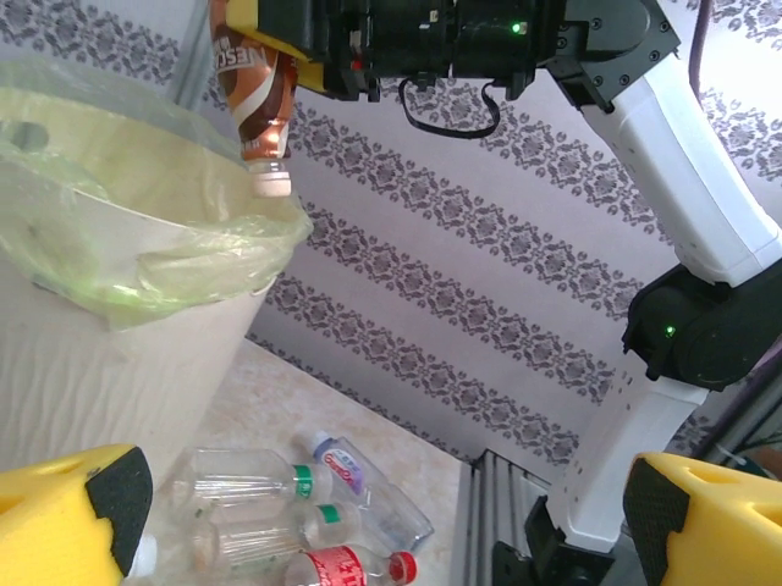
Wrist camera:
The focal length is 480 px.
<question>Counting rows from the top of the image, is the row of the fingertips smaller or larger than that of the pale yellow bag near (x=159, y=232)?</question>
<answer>Larger</answer>
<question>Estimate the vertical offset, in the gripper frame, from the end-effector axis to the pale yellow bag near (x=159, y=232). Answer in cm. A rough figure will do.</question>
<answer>down: 2</answer>
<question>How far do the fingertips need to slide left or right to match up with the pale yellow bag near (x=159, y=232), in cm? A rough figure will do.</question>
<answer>left: 14</answer>
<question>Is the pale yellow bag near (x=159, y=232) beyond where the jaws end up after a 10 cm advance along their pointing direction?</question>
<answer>Yes</answer>
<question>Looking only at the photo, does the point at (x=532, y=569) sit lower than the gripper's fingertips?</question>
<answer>Yes</answer>
